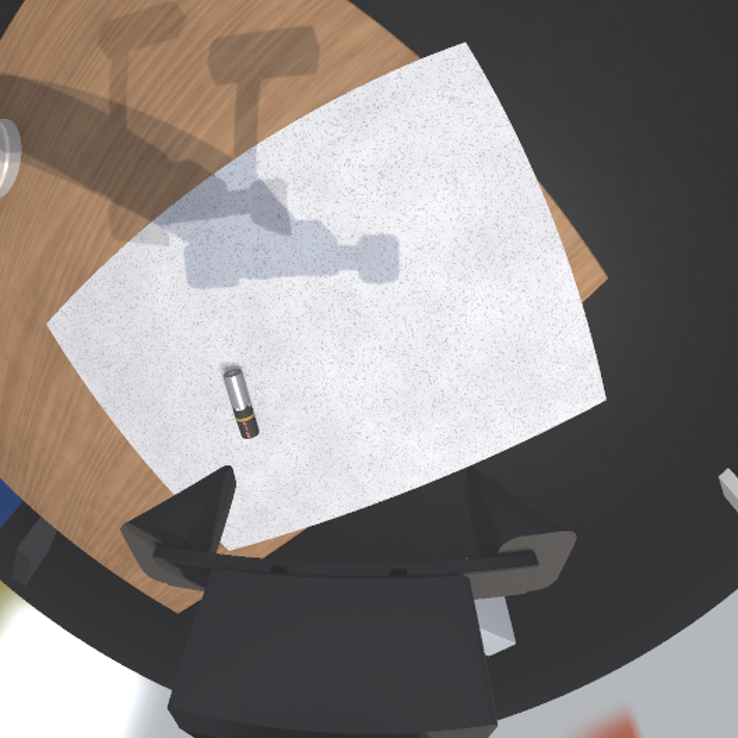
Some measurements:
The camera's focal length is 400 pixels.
what is distance of the battery at pixel (241, 403) to the camera
(in centimetres) 34.5
Which of pixel (147, 508) and pixel (123, 203) is at the front, depth-wise? pixel (123, 203)
How far off is pixel (245, 174) from the battery at pixel (241, 403)? (in centimetres) 19.6
How far is pixel (287, 92) from me, looking through this camera? (in centimetres) 25.2
